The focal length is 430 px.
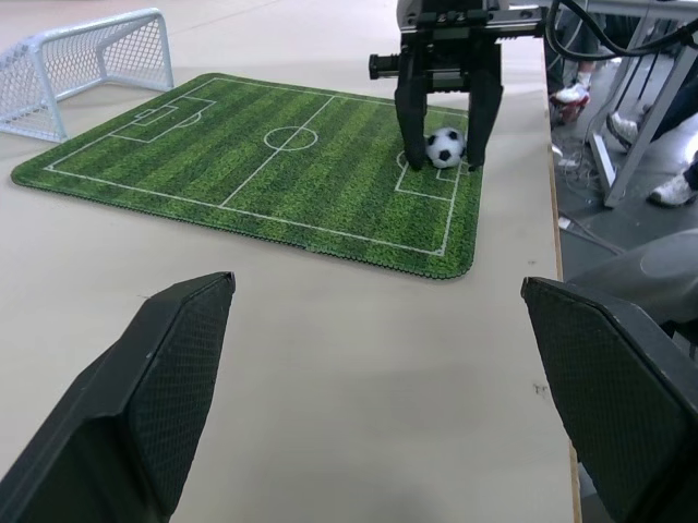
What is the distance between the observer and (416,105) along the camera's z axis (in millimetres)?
238

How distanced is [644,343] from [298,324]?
108 mm

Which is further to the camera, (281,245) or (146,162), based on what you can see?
(146,162)

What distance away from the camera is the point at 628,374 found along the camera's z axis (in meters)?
0.065

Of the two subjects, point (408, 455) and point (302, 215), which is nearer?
point (408, 455)

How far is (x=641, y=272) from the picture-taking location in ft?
1.315

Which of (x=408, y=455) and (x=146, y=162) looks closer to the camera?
(x=408, y=455)

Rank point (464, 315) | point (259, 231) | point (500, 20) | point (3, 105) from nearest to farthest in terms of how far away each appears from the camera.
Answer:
1. point (464, 315)
2. point (259, 231)
3. point (500, 20)
4. point (3, 105)

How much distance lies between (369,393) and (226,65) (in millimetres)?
351

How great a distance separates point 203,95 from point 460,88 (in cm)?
19.1

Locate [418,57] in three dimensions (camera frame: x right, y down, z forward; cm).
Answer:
(3.9, -11.7, 24.3)

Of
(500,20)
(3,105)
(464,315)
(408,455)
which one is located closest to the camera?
(408,455)

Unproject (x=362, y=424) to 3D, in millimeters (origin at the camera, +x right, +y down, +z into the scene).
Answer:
(4, 47, 124)

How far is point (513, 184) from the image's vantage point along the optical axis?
239mm

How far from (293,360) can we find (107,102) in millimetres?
269

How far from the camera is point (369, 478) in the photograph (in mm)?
112

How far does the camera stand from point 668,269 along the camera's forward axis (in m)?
0.383

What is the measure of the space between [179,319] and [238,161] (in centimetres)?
18.6

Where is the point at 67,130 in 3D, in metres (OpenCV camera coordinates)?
(-0.176, -0.083, 0.264)

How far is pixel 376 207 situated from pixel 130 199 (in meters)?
0.119

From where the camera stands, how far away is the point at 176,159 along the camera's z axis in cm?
24.0

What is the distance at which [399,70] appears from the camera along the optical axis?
0.246 metres

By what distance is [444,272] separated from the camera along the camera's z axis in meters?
0.176
